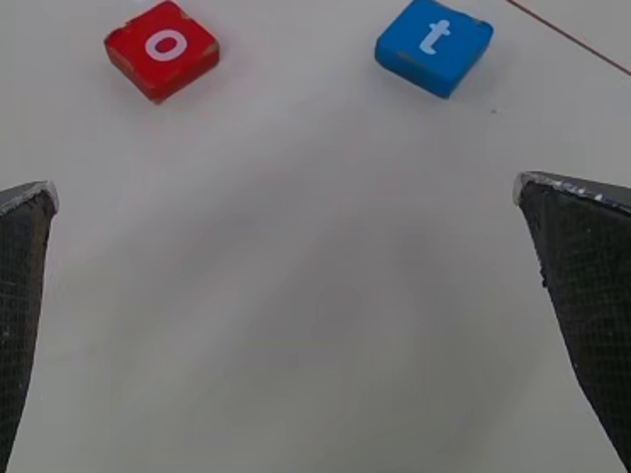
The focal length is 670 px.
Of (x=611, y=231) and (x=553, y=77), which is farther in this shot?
(x=553, y=77)

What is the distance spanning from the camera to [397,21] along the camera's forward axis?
22.1cm

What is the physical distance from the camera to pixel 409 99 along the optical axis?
0.709ft

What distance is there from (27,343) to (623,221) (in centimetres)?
7.5

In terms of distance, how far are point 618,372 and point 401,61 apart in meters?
0.15

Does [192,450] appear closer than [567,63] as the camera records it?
Yes

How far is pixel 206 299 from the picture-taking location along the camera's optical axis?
17.5 cm

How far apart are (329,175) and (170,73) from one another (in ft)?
0.20

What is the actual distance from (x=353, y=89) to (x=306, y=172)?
3.7 centimetres

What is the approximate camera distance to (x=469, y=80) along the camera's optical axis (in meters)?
0.22

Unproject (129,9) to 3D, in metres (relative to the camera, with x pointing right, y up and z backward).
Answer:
(-0.068, 0.084, -0.234)

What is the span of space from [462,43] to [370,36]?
31 mm

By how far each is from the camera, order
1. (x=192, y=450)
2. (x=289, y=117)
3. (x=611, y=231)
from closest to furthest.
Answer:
(x=611, y=231) < (x=192, y=450) < (x=289, y=117)

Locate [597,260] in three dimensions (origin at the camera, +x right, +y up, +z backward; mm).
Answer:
(35, -3, -89)

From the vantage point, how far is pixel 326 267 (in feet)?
0.60

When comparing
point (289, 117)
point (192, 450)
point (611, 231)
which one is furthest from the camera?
point (289, 117)

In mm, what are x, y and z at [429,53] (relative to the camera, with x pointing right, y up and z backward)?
(36, 58, -214)

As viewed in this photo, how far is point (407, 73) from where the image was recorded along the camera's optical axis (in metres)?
0.22

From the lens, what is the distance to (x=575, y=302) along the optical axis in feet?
0.31

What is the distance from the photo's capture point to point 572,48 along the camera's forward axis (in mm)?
230

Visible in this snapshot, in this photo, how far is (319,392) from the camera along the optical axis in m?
0.16

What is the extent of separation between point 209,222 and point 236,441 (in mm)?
61
